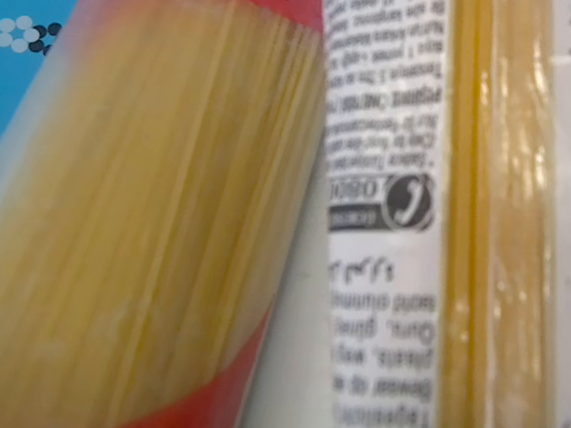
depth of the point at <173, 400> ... 5.0 inches
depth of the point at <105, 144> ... 5.7 inches
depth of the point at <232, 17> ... 6.3 inches
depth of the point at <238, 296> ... 5.4 inches
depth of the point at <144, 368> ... 5.0 inches
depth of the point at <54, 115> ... 6.0 inches
